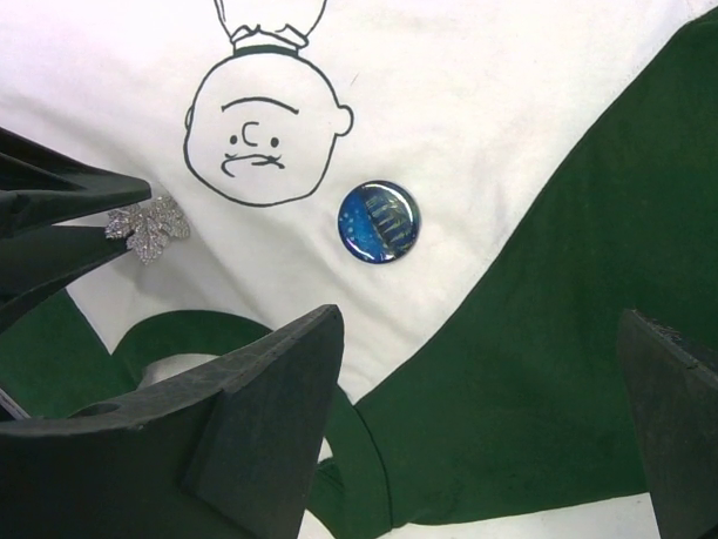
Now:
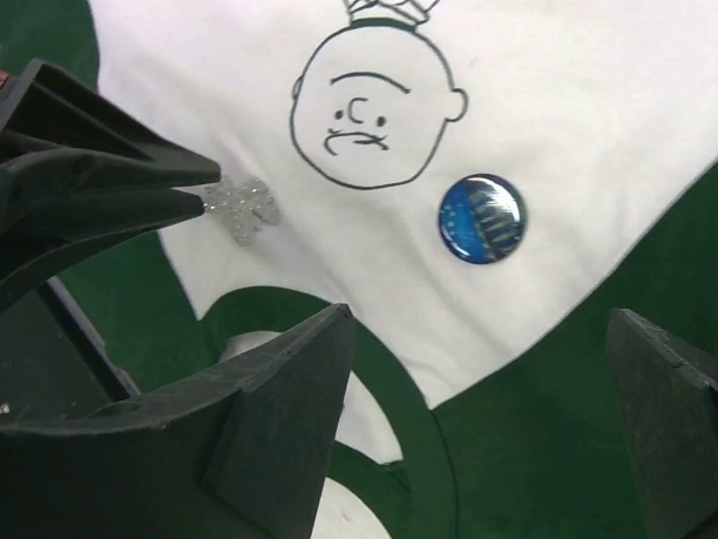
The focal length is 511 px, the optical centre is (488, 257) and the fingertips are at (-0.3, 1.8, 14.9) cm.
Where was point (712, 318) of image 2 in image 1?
[588, 285]
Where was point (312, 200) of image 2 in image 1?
[215, 221]
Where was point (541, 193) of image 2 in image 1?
[429, 192]
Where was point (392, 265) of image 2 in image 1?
[300, 274]
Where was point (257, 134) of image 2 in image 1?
[152, 164]
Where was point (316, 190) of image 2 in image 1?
[218, 212]
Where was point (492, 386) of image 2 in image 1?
[407, 374]
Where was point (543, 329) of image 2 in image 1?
[447, 314]
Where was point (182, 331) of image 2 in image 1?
[94, 368]
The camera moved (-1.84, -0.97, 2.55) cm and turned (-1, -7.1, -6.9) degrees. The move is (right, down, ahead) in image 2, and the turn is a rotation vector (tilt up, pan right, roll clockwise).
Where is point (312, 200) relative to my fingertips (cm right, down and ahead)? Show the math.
Same point in image 1: (215, 221)
Lens distortion: small, but the shift is too small to rely on once the turn is undone
Depth by eye ≈ 28.0 cm
Right of the camera = (x − centre x) × depth / focal length = (312 − 488) × 28.0 / 511 = -9.6 cm
Down from the camera = (y − centre y) × depth / focal length = (200 − 257) × 28.0 / 511 = -3.1 cm
Offset = (right, down, depth) − fingertips = (-9.6, -3.1, 28.0) − (-0.3, 1.8, 14.9) = (-9.3, -4.9, 13.1) cm
Would the fingertips close on that exact spot? no
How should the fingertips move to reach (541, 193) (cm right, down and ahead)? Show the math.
Same point in image 1: (429, 192)
Lens distortion: small
Corrected for the turn = (429, 192) rotated by (1, 7.1, 6.9) degrees = (501, 181)
Shift in x = 501 − 541 = -40 px
Pixels from centre = 501 − 488 = 13 px
Depth = (focal length × move right − pixels from centre × move ahead) / shift = (511 × (-1.84) − 13 × 2.55) / (-40) = (-940.24 − 33.15) / (-40) = -973.39 / (-40) = 24.3 cm
Right of the camera = (x − centre x) × depth / focal length = (541 − 488) × 24.3 / 511 = 2.5 cm
Down from the camera = (y − centre y) × depth / focal length = (193 − 257) × 24.3 / 511 = -3.0 cm
Offset = (right, down, depth) − fingertips = (2.5, -3.0, 24.3) − (-0.3, 1.8, 14.9) = (2.8, -4.8, 9.4) cm
Would the fingertips close on that exact spot? no
